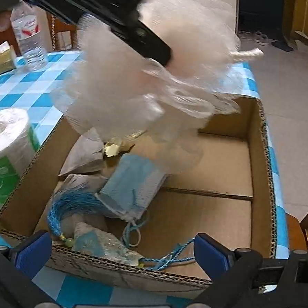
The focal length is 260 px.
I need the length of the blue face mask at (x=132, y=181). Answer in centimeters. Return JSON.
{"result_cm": 7.4}
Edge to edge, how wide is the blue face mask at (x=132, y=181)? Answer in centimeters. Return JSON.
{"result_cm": 5.2}
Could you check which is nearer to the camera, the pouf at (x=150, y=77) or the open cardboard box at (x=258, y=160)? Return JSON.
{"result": "pouf"}
